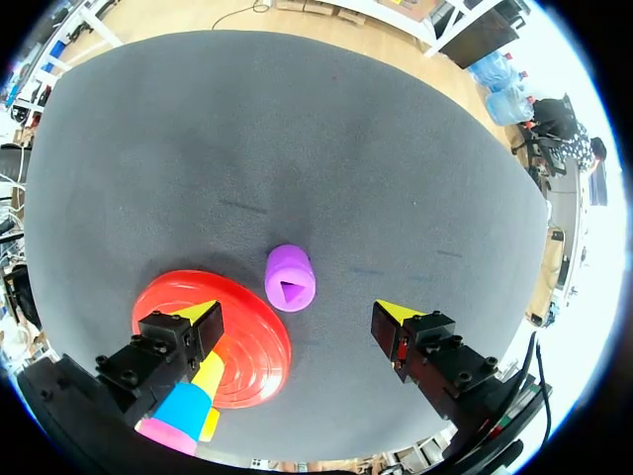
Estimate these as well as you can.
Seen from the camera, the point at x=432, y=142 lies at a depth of 17 cm.
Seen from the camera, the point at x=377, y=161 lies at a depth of 17 cm.
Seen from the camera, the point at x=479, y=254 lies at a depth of 20 cm.
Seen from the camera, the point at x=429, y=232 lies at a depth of 18 cm.
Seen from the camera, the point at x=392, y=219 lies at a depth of 18 cm.
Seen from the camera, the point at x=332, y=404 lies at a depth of 20 cm.
